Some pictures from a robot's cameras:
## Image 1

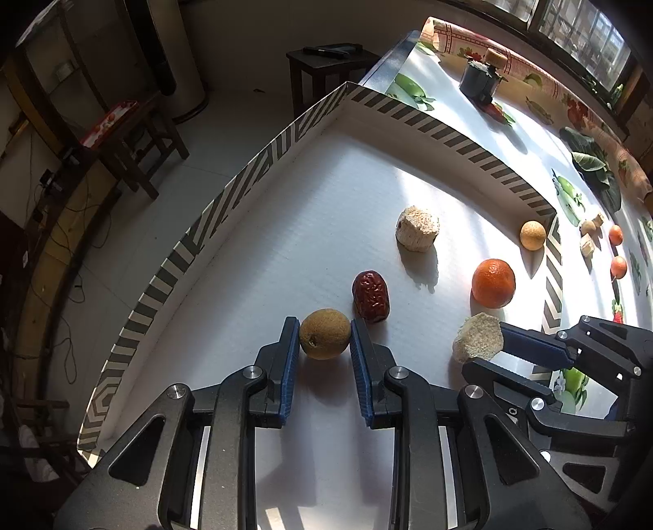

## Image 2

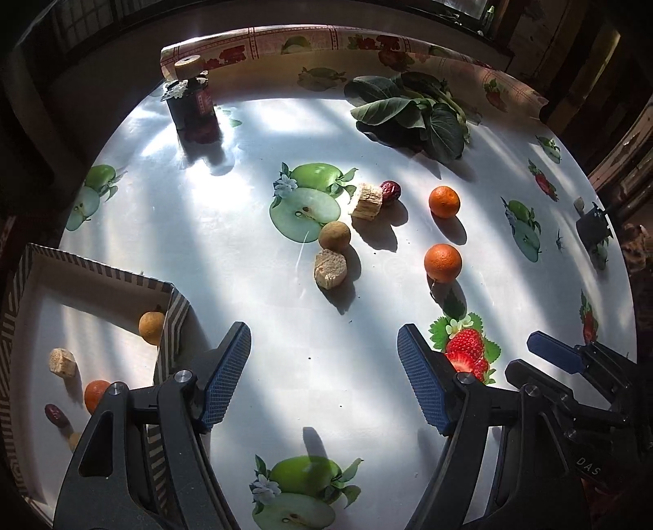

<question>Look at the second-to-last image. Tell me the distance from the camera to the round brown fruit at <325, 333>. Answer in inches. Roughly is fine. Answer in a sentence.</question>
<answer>It's roughly 4 inches from the lens.</answer>
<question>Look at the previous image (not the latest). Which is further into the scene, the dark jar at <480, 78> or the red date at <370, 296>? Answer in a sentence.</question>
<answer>It would be the dark jar.</answer>
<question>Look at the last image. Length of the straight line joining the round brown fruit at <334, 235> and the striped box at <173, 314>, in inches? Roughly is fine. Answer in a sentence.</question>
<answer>My estimate is 5 inches.</answer>
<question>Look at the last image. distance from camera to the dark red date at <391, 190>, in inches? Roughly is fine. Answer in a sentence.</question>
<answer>That's 8 inches.</answer>
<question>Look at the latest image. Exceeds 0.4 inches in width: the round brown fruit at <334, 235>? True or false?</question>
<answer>true</answer>
